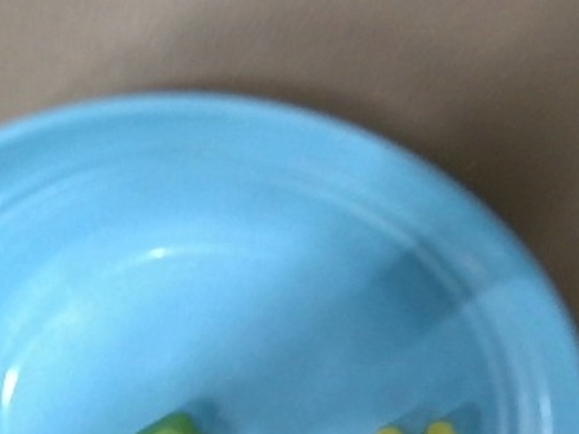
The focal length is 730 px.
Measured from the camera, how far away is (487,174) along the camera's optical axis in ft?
0.58

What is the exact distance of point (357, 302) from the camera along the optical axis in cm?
18.3

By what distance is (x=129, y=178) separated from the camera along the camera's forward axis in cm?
17.6

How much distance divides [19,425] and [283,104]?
109 millimetres

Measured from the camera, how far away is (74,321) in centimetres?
19.0

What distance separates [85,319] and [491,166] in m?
0.11

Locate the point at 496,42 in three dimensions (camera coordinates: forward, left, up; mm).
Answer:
(170, -49, 41)

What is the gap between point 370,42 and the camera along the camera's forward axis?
0.17 meters

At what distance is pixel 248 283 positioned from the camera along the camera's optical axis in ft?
0.60

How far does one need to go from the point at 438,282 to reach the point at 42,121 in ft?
0.31

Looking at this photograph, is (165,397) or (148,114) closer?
(148,114)

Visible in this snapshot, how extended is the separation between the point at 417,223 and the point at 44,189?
8.6cm

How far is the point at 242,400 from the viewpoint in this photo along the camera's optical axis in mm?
193

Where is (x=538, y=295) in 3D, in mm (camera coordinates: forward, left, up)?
(161, -57, -18)

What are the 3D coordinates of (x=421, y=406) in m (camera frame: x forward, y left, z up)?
(0.189, -0.035, -0.050)

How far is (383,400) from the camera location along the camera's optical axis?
18.9 centimetres

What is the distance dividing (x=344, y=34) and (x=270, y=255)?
0.06 meters

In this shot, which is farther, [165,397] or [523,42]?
[165,397]

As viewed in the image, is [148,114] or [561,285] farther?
[561,285]

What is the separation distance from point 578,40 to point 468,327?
0.07 metres

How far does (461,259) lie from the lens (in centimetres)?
16.8
